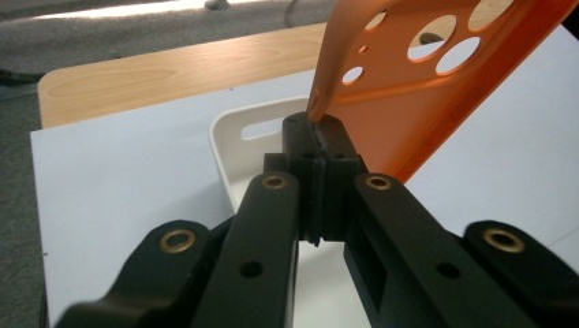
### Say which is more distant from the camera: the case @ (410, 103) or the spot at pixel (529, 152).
The spot at pixel (529, 152)

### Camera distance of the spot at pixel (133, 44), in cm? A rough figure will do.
116 centimetres

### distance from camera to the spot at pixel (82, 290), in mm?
231 millimetres

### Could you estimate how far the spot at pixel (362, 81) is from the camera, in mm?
109 millimetres

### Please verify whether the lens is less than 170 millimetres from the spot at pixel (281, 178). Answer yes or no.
Yes

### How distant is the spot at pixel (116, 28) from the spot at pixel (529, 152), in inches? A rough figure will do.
55 inches

